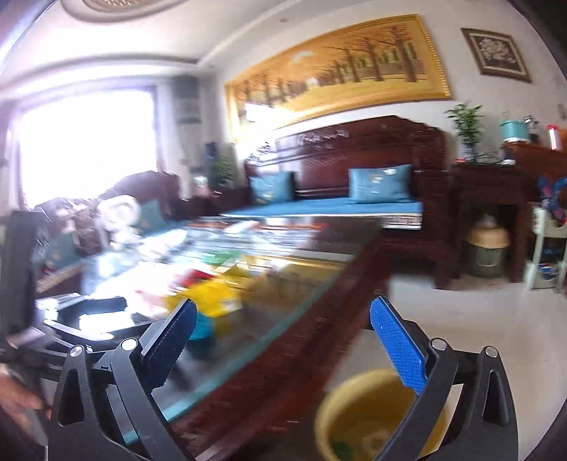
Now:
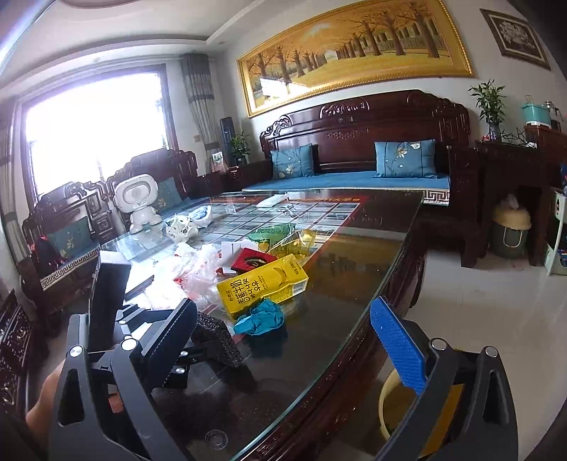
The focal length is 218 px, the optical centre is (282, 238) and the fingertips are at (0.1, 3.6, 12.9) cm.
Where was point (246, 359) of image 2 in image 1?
[179, 360]
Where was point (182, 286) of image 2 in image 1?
[143, 297]
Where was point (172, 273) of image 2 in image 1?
[135, 286]
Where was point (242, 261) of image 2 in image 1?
[190, 280]
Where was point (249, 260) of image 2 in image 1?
[196, 279]
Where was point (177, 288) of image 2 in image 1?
[140, 299]
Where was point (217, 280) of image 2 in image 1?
[168, 295]
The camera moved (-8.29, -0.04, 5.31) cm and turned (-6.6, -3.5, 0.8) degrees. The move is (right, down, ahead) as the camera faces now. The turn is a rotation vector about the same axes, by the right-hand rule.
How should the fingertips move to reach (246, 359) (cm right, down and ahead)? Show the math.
Same point in image 1: (179, 360)
Lens distortion: too large to triangulate
Depth: about 22.5 cm
Right of the camera: about -4.2 cm
Down from the camera: about 14.2 cm
From the fingertips = (right, down, depth) - fingertips = (-4.2, 14.2, 22.5) - (0.1, 3.6, 12.9) = (-4.3, 10.6, 9.6) cm
Between the fingers? no
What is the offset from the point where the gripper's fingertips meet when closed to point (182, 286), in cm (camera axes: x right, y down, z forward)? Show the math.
Same point in image 1: (143, 297)
Lens distortion: too large to triangulate
Depth: about 31.6 cm
Right of the camera: about -15.9 cm
Down from the camera: about 7.7 cm
From the fingertips = (right, down, depth) - fingertips = (-15.9, 7.7, 31.6) - (0.1, 3.6, 12.9) = (-16.0, 4.1, 18.7) cm
Between the fingers? no
